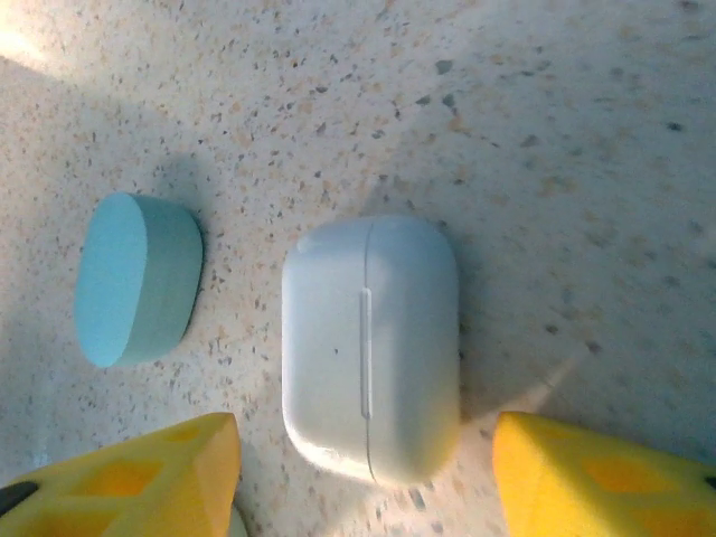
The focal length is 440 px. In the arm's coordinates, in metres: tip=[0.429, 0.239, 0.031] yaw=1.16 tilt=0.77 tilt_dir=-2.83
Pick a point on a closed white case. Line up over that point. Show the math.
Closed white case: pixel (369, 347)
Going straight down, the gripper lands at: (366, 435)
Offset right in the image ≈ 0.003 m
Offset up in the image ≈ 0.019 m
Image right, in the arm's axes = (cos(yaw), sin(yaw)) = (cos(1.16), sin(1.16)) = (0.399, 0.917)
Image up, in the arm's axes = (-sin(yaw), cos(yaw)) = (-0.917, 0.399)
Move = offset right × image right + offset up × image up = 0.003 × (0.399, 0.917) + 0.019 × (-0.917, 0.399) = (-0.016, 0.010) m
Goal = tip + move = (0.429, 0.239) + (-0.016, 0.010) = (0.413, 0.249) m
Distance to move = √((-0.016)² + 0.010²) = 0.019 m
Lined up before the move (within 0.02 m)? 0.019 < 0.02, so yes
